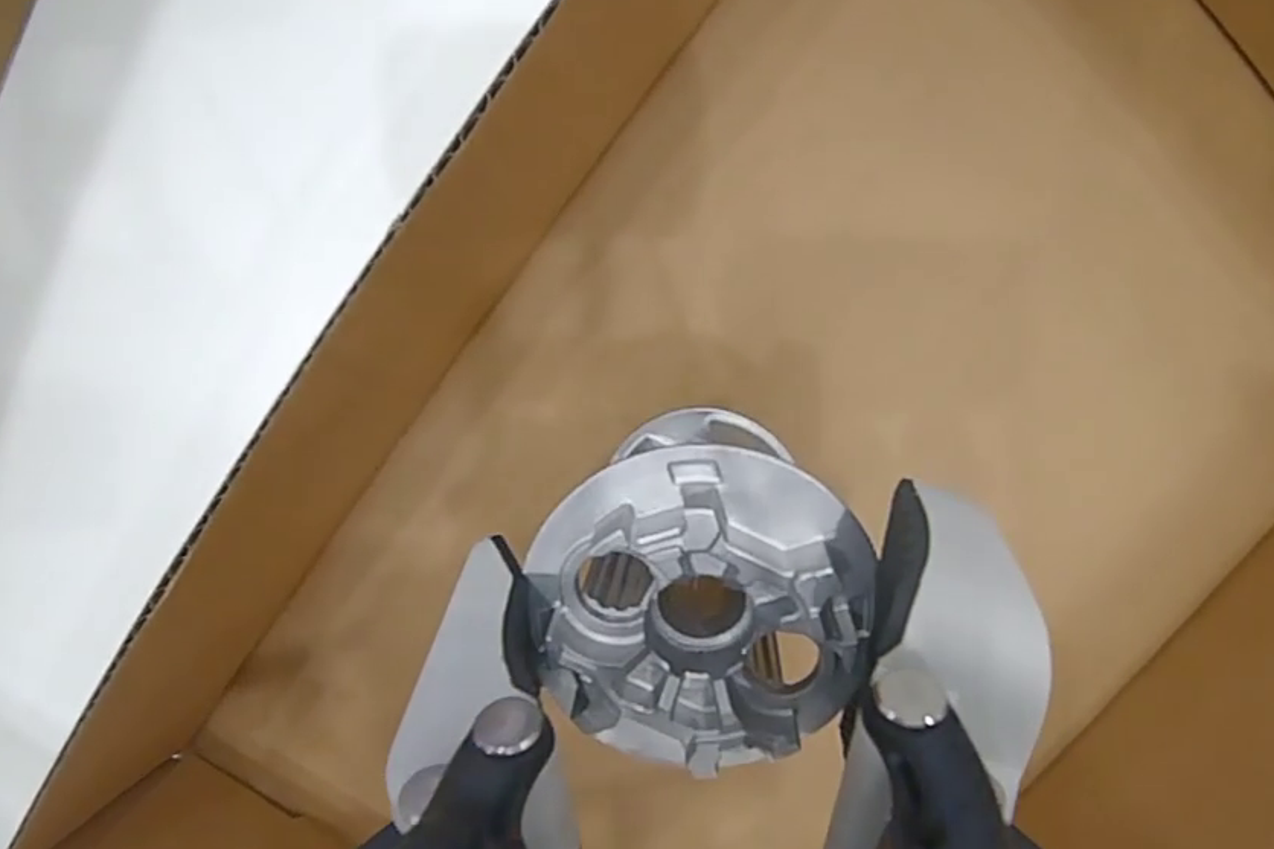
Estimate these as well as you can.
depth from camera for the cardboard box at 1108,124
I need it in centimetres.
17 centimetres
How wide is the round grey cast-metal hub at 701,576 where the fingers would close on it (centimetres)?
5 centimetres
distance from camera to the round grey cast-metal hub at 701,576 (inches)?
4 inches
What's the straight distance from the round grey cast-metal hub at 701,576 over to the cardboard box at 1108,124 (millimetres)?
157 millimetres
